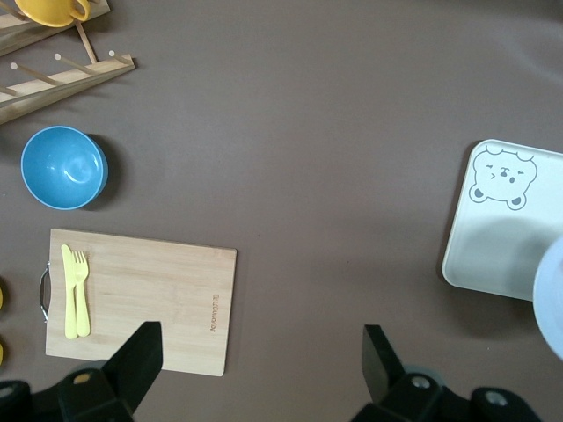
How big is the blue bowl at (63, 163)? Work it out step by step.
Actual span ~ 13.2 cm
Edge pixels: (32, 137), (93, 198)
Span in the image = sqrt((93 - 32)**2 + (198 - 137)**2) = 86 px
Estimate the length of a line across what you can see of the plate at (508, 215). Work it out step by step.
Actual span ~ 26.7 cm
Edge pixels: (492, 292), (525, 146)
Span in the image = sqrt((525 - 492)**2 + (292 - 146)**2) = 150 px
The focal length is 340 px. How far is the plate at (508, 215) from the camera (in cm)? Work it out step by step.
Depth = focal length * actual span / span in the image = 340 * 26.7 / 150 = 60.5 cm
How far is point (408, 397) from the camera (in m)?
0.097
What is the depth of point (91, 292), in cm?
60.8
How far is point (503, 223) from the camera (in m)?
0.604
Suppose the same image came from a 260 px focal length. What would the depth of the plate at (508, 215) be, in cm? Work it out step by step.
Depth = focal length * actual span / span in the image = 260 * 26.7 / 150 = 46.3 cm
